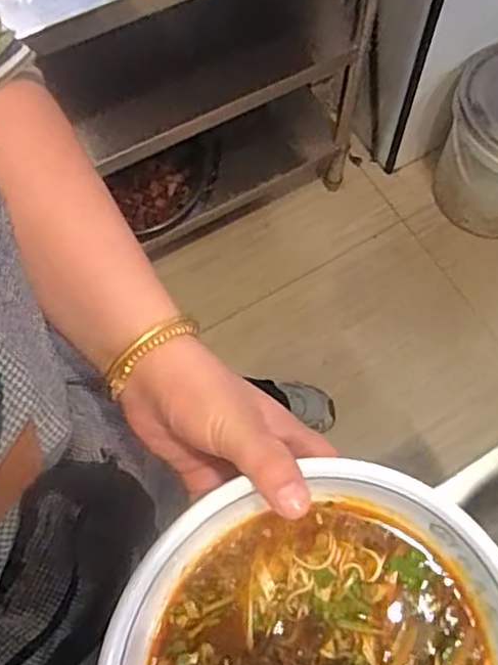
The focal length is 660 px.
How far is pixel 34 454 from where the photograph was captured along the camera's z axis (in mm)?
286

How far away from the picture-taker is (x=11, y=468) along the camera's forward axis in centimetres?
27.2

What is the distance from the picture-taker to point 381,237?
4.836 feet

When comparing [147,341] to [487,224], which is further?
[487,224]

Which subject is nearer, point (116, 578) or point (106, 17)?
point (116, 578)

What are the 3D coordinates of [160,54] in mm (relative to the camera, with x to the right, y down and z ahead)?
(-143, -453, 1069)

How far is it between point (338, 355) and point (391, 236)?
0.319 m

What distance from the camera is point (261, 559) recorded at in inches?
13.46

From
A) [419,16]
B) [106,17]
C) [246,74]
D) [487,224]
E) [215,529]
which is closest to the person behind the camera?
[215,529]

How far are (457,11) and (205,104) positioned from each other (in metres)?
0.547

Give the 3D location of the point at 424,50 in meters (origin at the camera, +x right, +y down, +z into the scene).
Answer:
(0.361, -0.578, 1.297)

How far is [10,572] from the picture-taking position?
1.236 feet

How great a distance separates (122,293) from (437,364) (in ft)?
3.433

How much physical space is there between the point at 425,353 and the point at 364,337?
0.434ft

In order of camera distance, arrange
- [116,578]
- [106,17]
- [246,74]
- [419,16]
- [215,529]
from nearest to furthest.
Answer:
[215,529] < [116,578] < [106,17] < [246,74] < [419,16]

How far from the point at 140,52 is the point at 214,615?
3.110ft

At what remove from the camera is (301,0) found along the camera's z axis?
1136mm

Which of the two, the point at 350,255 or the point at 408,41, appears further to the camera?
the point at 350,255

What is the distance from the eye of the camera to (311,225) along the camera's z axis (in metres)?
1.529

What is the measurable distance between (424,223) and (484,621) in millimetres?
1245

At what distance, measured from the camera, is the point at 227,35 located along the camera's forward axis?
111.1 centimetres

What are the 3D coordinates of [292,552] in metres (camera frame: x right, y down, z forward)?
(0.023, 0.112, 0.342)

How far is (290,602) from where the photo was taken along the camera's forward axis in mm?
333
